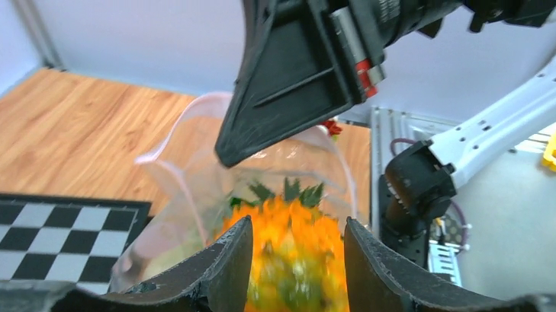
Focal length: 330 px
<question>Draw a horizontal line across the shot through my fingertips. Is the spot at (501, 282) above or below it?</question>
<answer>below</answer>
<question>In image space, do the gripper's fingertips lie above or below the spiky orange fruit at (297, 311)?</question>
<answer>above</answer>
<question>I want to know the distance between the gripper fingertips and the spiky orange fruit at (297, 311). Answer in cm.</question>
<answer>4.1</answer>
